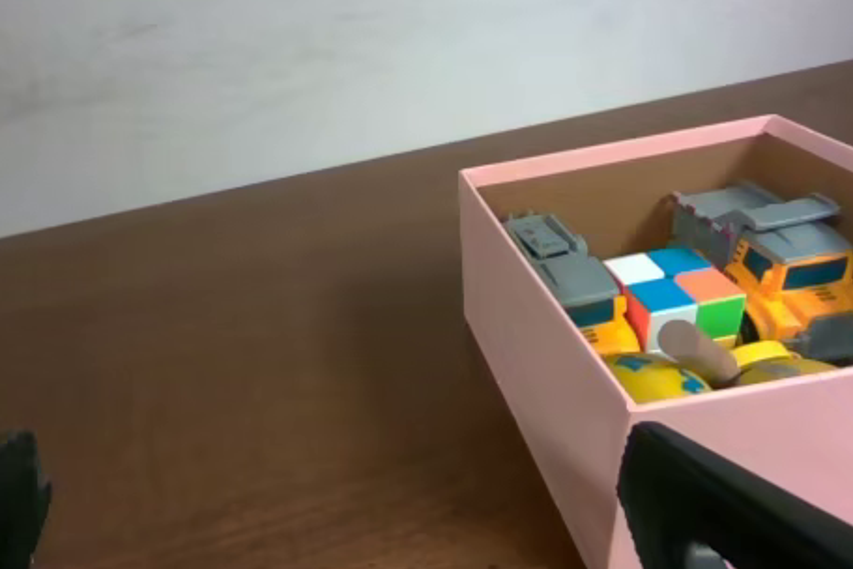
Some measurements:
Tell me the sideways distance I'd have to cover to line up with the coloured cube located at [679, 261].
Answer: Looks like 18.5 centimetres right.
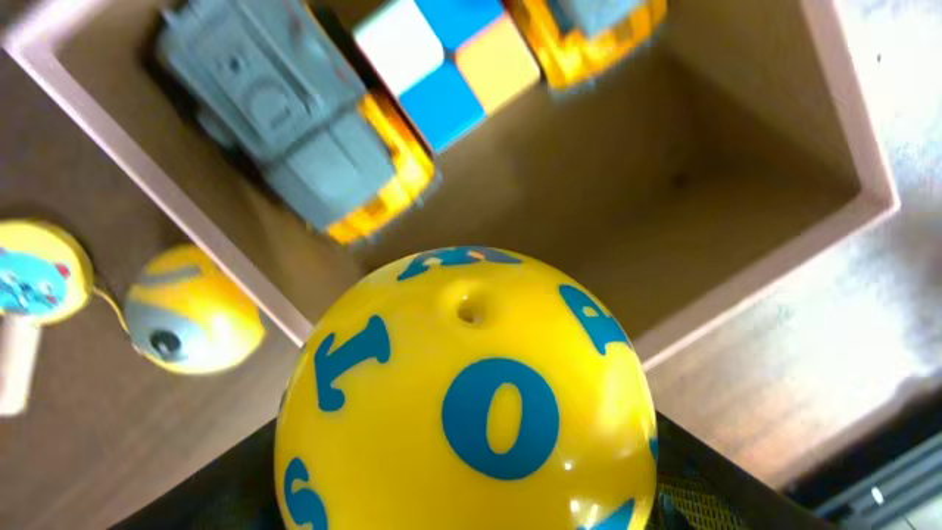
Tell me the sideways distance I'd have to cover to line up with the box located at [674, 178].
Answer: Looks like 10.6 centimetres right.
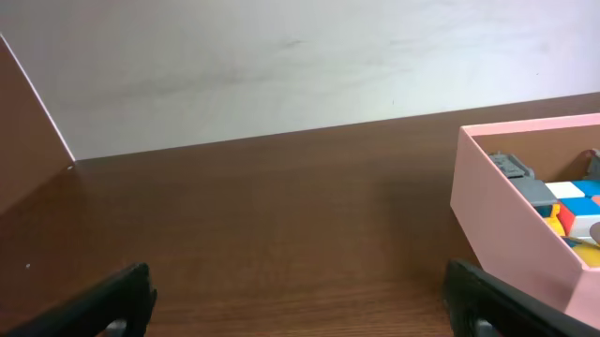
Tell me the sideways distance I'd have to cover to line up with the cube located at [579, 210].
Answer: Looks like 24.1 centimetres right.
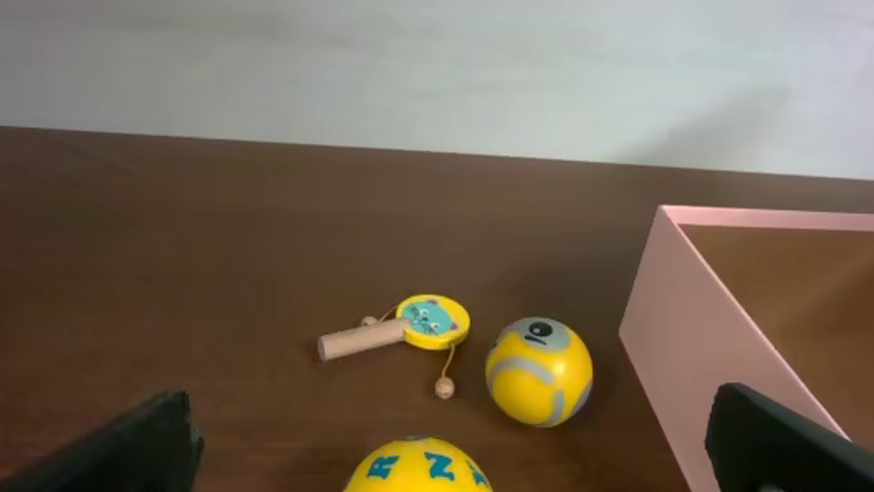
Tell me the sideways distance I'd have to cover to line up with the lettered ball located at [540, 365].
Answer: Looks like 4.2 centimetres right.
